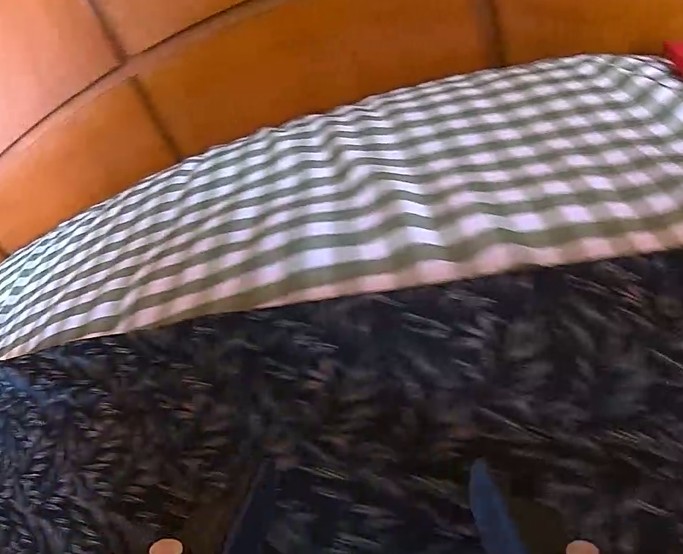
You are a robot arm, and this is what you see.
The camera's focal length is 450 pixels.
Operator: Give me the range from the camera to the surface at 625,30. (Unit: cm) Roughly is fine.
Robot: approximately 35 centimetres
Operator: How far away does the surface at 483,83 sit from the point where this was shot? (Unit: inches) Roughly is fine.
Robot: approximately 14 inches
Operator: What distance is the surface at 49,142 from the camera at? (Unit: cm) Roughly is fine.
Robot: approximately 47 centimetres
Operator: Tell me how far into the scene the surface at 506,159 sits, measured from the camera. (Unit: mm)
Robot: approximately 258 millimetres
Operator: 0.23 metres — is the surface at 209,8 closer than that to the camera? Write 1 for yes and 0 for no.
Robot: 0
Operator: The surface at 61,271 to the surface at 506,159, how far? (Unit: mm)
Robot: approximately 402 millimetres
